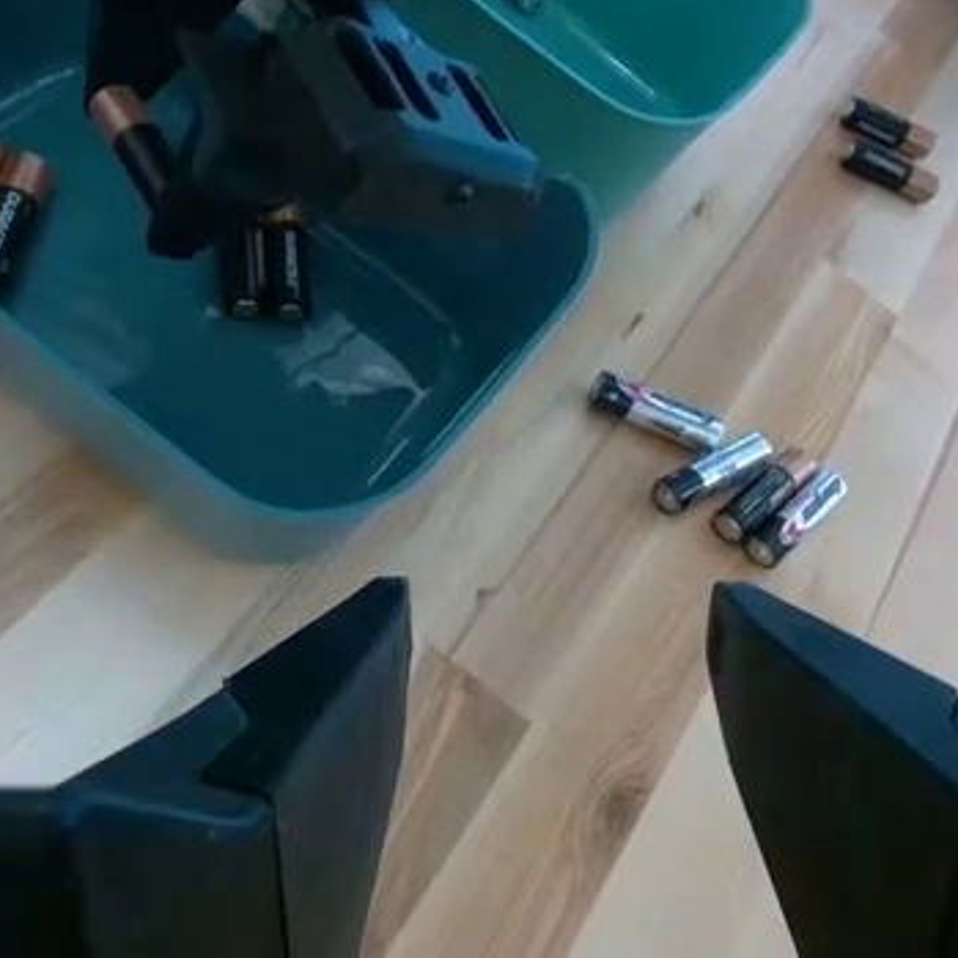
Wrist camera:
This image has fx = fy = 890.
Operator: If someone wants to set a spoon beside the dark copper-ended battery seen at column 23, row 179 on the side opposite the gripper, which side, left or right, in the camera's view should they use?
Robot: Left.
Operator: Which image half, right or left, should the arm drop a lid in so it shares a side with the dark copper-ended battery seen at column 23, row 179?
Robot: Left.
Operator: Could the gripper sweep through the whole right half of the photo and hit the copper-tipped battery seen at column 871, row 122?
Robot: Yes.
